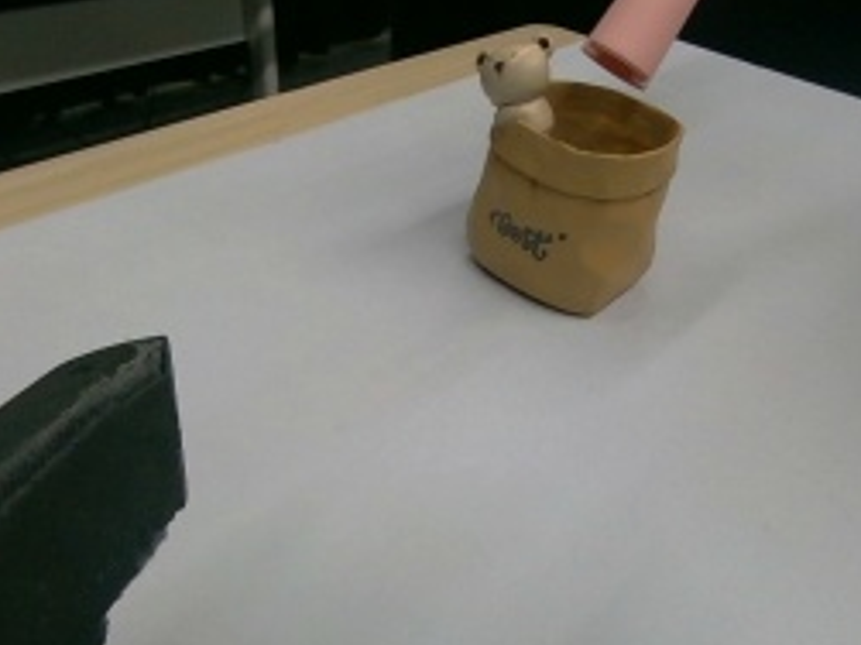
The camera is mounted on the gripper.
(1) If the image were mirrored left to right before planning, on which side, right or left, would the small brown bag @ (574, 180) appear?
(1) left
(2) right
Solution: 1
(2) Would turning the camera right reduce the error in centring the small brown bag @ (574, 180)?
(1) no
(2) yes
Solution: 2
